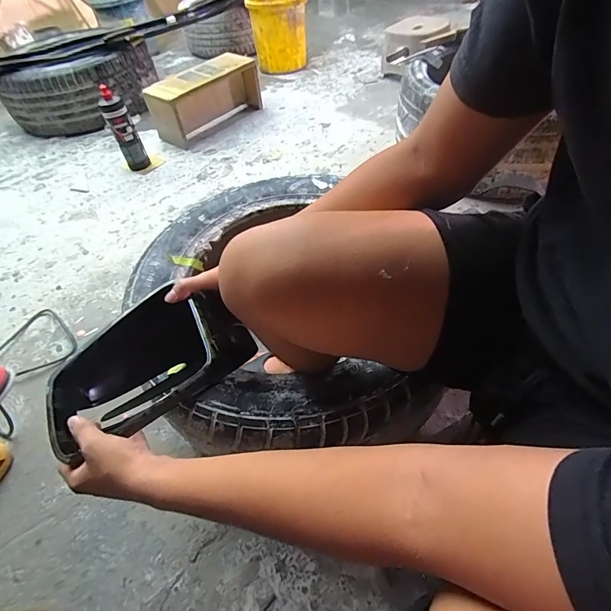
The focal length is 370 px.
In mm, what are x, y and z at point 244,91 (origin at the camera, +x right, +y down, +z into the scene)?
(-261, -906, 1564)

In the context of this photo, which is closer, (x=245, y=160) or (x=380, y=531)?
(x=380, y=531)

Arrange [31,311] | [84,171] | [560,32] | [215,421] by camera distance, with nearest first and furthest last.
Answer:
[560,32], [215,421], [31,311], [84,171]

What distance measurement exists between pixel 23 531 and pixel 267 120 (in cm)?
154.6

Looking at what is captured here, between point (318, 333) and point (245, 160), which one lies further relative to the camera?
point (245, 160)

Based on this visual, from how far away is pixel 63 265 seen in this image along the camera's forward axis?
3.499ft

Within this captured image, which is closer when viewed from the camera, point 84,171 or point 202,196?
point 202,196

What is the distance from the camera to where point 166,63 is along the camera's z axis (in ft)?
7.354

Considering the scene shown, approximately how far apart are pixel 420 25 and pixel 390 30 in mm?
135

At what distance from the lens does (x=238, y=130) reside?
1548mm

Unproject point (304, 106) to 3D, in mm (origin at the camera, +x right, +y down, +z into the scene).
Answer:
(-4, -878, 1629)

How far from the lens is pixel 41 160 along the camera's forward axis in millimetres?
1528

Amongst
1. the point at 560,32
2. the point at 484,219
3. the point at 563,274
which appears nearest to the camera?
the point at 560,32

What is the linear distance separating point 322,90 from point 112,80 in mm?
912

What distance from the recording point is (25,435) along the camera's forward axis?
742mm

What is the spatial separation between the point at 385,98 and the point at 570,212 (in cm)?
155.8

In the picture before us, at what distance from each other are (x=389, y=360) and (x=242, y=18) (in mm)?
2362

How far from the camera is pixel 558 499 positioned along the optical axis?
156mm

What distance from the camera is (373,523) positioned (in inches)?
8.71

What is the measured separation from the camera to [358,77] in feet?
5.811

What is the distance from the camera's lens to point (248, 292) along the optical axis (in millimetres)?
301

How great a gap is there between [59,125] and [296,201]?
1.420 m

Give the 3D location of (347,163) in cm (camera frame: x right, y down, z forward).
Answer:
(14.7, -49.4, 128.5)
